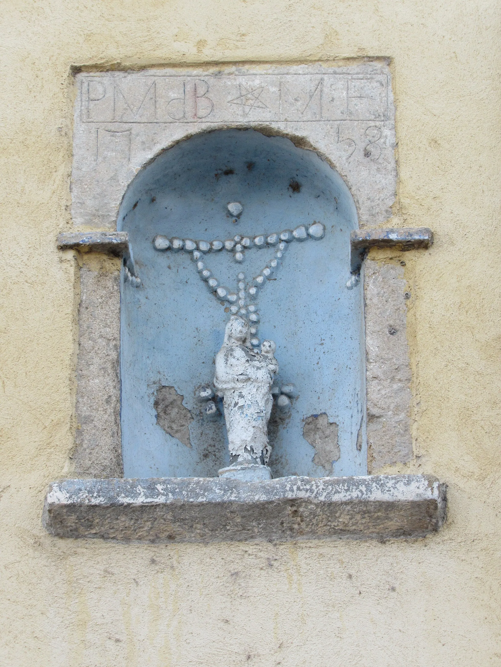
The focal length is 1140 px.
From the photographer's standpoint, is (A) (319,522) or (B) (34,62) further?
(B) (34,62)

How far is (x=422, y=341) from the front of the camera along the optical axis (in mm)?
4273

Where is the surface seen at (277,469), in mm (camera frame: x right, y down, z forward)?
(109, 552, 4641)

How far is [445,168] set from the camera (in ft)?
14.8

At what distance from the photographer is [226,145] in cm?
475

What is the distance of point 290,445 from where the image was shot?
4668 millimetres

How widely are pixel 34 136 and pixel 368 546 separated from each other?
81.7 inches

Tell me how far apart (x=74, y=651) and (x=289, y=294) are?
5.84 ft

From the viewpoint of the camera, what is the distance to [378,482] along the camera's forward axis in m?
3.96

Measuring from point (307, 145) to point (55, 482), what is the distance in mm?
1662

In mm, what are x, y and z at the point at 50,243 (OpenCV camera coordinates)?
(-773, -348, 4410)

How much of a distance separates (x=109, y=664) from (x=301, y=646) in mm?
646

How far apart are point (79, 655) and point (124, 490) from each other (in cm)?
57

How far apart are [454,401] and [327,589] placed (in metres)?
0.84

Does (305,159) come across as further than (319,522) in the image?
Yes

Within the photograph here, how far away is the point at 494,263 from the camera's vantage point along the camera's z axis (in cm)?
436

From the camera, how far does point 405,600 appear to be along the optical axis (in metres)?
3.91

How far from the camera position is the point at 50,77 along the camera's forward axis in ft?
15.3

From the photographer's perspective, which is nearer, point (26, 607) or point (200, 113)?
point (26, 607)

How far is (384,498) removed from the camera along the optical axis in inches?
155

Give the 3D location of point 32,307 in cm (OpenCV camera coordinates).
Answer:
(-82, -10, 432)
